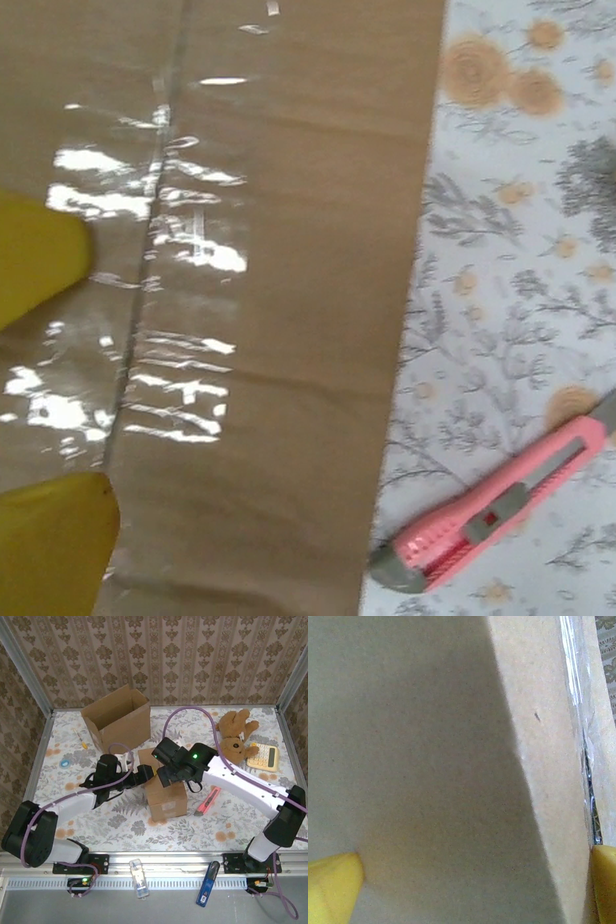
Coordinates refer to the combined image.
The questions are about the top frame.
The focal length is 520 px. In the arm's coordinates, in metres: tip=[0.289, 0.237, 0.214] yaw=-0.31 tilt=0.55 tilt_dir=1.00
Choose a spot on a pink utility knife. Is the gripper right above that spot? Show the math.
Pink utility knife: pixel (509, 505)
Going straight down, the gripper lands at: (351, 457)
Offset right in the image ≈ 0.109 m
Offset up in the image ≈ -0.066 m
Image right, in the arm's axes = (cos(yaw), sin(yaw)) = (cos(-0.31), sin(-0.31)) = (0.952, -0.305)
Image up, in the arm's axes = (-sin(yaw), cos(yaw)) = (0.305, 0.952)
Move = offset right × image right + offset up × image up = 0.109 × (0.952, -0.305) + (-0.066) × (0.305, 0.952) = (0.084, -0.096) m
Target = tip + move = (0.289, 0.237) + (0.084, -0.096) = (0.373, 0.141) m
Length of the move = √(0.084² + (-0.096)²) = 0.128 m
Lined up (within 0.02 m)? 0.128 ≥ 0.02, so no
